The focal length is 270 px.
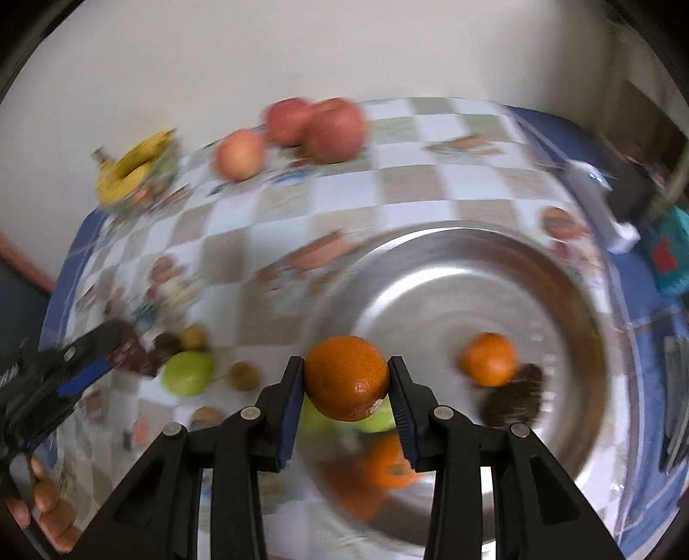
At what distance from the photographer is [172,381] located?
171mm

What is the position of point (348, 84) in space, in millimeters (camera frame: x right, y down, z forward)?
(8, -328, 313)

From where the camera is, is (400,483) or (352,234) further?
(352,234)

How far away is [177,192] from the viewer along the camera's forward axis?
0.347 metres

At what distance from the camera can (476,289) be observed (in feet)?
0.619

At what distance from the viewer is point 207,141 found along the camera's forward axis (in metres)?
0.387

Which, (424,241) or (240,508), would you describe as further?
(424,241)

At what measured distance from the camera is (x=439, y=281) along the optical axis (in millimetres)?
197

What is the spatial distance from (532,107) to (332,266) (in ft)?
1.545

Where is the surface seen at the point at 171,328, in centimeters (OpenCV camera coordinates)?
(-18.1, 3.4, 23.6)

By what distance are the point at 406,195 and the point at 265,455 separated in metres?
0.234

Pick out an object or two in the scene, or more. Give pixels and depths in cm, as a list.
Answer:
- green pear (187, 371): 16.8 cm
- dark brown fruit (515, 399): 12.8 cm
- green fruit (379, 420): 14.2 cm
- steel bowl (452, 276): 19.6 cm
- orange (347, 377): 9.9 cm

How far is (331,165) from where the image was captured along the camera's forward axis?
28.0 cm

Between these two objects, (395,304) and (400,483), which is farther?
(395,304)

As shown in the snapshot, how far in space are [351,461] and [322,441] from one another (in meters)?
0.025

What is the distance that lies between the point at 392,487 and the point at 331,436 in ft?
0.174

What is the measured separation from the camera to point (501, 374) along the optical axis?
0.456 ft

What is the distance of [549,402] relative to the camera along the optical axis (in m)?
0.142
